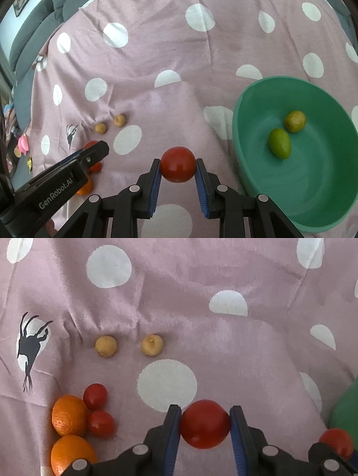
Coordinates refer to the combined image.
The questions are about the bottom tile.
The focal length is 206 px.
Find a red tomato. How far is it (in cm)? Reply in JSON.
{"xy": [205, 428], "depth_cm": 10.7}
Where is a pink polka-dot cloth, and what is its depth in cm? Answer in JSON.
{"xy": [207, 276], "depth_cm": 30.0}
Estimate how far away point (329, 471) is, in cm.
6.1
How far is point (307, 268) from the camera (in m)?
0.30
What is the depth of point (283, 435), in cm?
21.5
